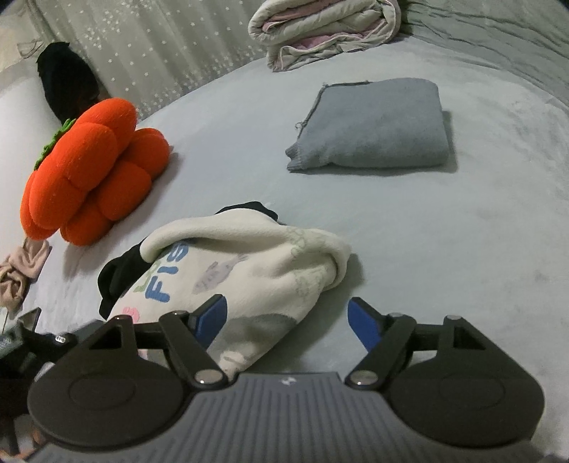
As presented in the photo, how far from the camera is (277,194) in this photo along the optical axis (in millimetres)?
324

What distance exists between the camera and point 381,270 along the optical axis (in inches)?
8.28

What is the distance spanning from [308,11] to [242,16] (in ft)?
4.943

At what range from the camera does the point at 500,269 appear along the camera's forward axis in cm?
16.2

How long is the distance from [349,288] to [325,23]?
0.824m

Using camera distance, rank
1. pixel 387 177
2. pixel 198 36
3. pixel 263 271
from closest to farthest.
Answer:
pixel 263 271, pixel 387 177, pixel 198 36

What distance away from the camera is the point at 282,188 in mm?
329

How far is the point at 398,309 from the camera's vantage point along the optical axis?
183mm

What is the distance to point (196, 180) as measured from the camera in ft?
1.447

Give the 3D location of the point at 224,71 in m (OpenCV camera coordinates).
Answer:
(-0.528, -1.391, 1.873)

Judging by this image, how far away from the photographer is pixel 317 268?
7.23 inches

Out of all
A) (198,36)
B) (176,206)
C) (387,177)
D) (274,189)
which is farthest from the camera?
(198,36)

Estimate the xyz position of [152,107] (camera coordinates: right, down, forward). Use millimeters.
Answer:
(-1235, -1189, 1983)

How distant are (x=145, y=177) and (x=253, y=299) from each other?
1.449 feet

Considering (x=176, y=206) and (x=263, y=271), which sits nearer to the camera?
(x=263, y=271)

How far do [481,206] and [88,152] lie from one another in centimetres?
55.9

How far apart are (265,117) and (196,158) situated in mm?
167

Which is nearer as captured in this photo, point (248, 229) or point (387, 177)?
point (248, 229)

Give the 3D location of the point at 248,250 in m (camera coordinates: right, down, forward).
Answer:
(-0.027, 0.009, 0.180)

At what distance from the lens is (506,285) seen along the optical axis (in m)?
0.152

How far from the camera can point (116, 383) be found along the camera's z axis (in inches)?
1.87

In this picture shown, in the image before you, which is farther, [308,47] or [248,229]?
[308,47]

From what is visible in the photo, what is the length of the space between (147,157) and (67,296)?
0.339m
